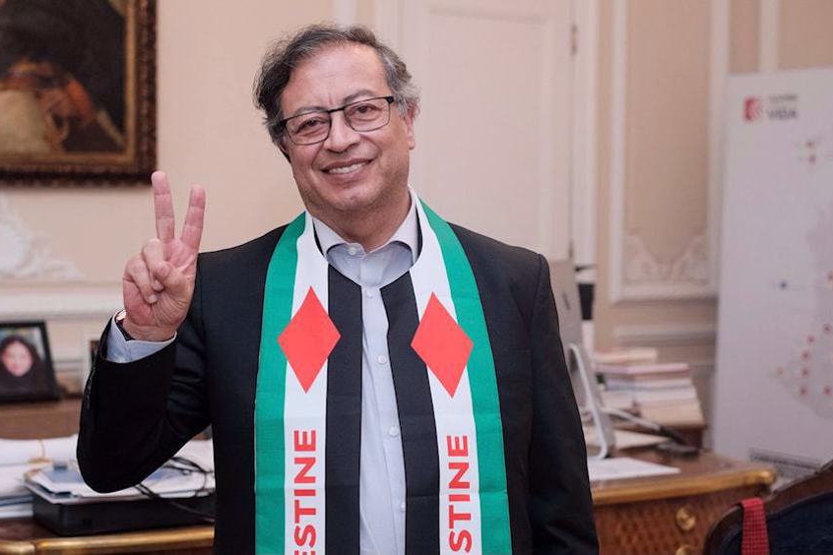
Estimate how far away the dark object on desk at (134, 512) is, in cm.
239.1
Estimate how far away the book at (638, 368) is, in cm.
399.6
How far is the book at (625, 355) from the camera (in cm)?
410.4
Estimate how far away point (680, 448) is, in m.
3.217
